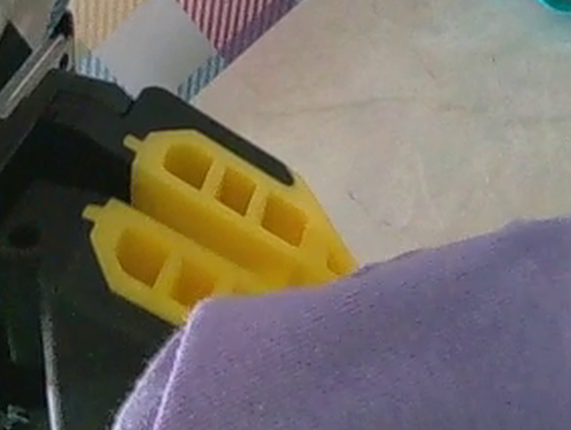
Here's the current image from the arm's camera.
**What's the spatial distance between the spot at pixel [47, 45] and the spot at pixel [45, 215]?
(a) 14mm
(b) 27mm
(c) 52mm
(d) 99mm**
c

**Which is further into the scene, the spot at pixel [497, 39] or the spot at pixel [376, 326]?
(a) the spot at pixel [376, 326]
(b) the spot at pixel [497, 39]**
b

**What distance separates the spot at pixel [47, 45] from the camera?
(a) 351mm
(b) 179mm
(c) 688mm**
b

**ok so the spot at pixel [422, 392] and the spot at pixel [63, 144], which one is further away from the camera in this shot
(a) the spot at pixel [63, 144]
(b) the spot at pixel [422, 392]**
a

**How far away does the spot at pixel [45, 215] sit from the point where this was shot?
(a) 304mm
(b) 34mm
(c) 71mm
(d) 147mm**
d

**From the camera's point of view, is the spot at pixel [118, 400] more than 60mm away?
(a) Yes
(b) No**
a

